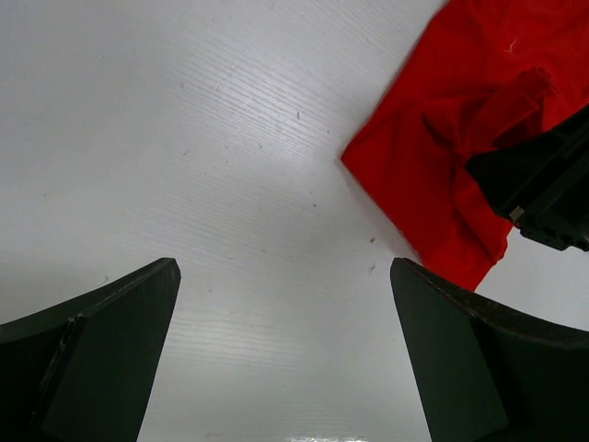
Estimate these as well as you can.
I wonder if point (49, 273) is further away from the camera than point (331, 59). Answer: no
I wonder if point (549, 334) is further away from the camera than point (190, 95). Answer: no
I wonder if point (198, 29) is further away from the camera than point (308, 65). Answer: no
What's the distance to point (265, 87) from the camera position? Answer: Depth: 26.7 cm.
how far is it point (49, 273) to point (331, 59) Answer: Around 25.3 cm, point to point.
